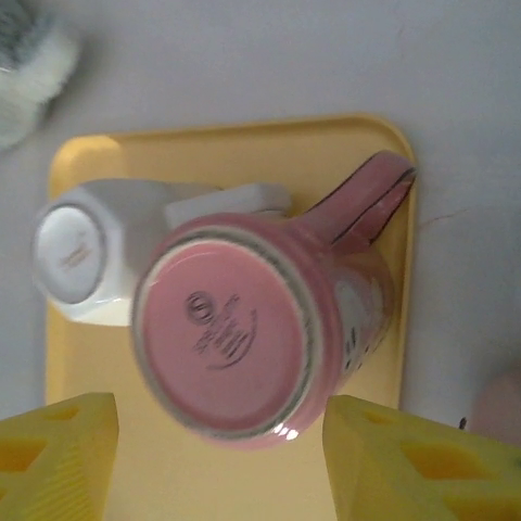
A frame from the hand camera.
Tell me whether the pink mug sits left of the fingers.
No
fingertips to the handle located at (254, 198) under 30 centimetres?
Yes
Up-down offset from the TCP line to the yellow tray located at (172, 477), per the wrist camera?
20.8 centimetres down
